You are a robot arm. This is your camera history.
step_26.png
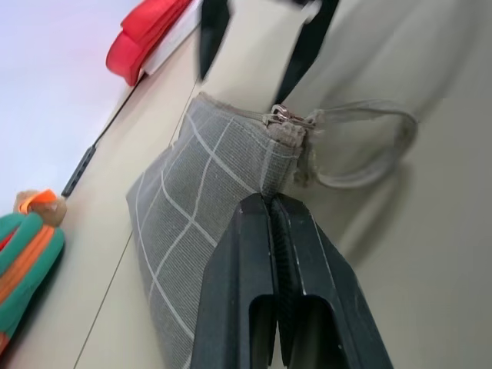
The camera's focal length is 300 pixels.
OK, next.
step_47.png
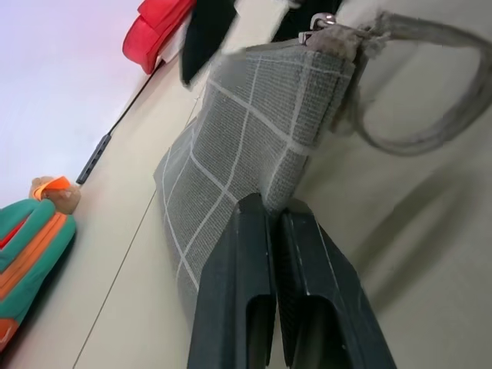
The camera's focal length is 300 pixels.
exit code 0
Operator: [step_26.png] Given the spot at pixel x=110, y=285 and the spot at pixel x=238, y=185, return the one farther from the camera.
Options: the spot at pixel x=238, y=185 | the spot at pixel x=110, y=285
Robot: the spot at pixel x=110, y=285
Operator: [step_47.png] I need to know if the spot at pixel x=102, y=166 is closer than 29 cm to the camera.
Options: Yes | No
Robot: No
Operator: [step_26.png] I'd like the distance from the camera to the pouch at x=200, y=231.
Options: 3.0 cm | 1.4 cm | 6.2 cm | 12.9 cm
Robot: 12.9 cm
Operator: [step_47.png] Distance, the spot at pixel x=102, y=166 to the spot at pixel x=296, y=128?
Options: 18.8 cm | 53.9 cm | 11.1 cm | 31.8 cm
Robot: 53.9 cm
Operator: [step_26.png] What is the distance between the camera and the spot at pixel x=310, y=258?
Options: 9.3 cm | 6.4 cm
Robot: 6.4 cm
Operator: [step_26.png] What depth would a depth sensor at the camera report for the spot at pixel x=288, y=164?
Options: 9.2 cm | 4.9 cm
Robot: 9.2 cm
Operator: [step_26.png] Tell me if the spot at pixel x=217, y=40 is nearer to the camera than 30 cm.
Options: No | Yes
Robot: Yes
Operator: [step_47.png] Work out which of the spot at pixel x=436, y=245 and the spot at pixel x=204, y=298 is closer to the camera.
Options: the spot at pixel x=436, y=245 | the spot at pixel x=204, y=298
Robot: the spot at pixel x=204, y=298
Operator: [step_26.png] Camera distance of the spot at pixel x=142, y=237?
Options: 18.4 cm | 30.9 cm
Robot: 18.4 cm
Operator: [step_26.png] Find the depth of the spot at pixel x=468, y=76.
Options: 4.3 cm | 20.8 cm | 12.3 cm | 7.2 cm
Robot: 12.3 cm
